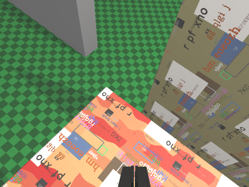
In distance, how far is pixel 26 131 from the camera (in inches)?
46.57

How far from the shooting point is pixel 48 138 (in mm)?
1169

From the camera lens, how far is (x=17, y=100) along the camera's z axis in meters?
1.27

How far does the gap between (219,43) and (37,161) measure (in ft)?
1.74

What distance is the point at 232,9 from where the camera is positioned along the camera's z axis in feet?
1.51

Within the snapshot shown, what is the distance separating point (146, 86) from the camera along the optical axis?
1.38 metres

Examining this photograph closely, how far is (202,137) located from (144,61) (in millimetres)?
752

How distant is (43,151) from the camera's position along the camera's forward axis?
14.05 inches

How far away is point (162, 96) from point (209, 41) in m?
0.41

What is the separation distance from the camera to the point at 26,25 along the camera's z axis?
1.58 meters

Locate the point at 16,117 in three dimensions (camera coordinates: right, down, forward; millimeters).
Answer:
(-634, 140, 1220)

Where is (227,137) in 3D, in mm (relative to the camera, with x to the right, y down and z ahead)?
(441, 188, 810)

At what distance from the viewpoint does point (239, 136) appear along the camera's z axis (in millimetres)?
755

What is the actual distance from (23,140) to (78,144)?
3.083 feet

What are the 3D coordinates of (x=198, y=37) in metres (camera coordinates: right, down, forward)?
(0.223, -0.169, 0.574)

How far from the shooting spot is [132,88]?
137.0cm
